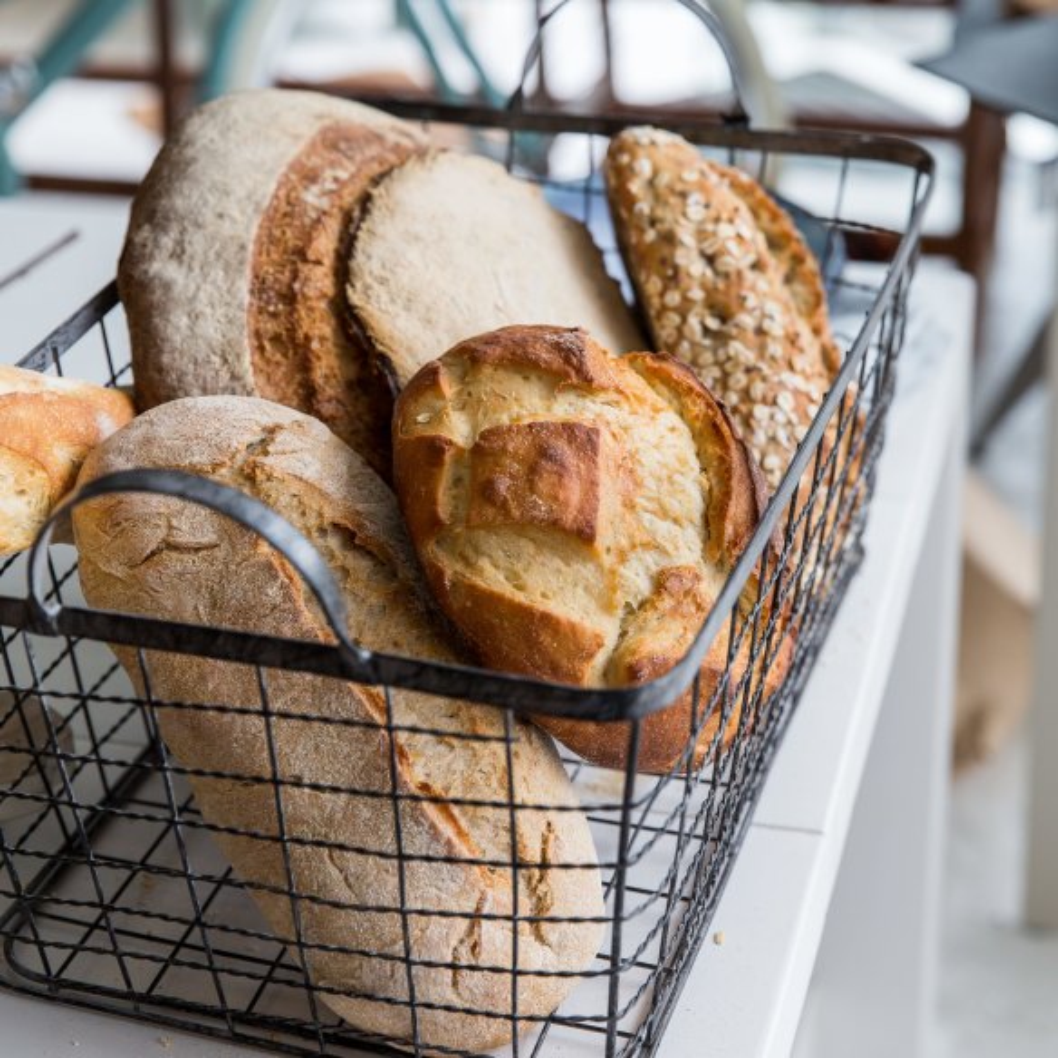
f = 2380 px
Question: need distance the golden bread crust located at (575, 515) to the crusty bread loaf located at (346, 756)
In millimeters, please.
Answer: 128 millimeters

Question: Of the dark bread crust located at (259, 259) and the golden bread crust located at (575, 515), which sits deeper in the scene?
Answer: the dark bread crust

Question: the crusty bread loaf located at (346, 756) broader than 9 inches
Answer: no

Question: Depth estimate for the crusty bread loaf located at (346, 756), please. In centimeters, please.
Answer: 89.7 centimeters

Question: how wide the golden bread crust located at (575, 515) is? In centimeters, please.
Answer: 13.4 centimeters

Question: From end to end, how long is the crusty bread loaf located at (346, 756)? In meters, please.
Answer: 0.275 meters

